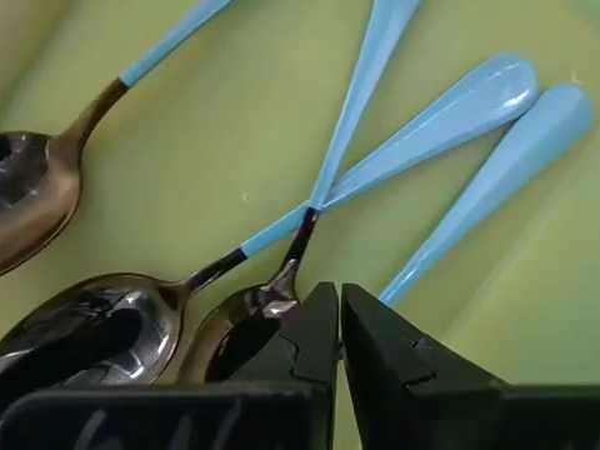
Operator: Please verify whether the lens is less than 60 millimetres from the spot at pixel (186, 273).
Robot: no
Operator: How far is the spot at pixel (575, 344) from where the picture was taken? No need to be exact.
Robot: roughly 140 millimetres
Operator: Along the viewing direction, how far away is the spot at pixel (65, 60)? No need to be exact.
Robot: roughly 131 millimetres
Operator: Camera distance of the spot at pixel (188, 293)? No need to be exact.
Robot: roughly 132 millimetres
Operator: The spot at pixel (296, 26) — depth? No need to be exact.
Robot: roughly 133 millimetres
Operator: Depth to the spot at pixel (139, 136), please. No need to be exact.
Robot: roughly 135 millimetres
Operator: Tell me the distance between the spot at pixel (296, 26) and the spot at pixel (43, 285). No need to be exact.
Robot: roughly 122 millimetres
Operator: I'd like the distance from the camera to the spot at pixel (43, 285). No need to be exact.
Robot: roughly 137 millimetres
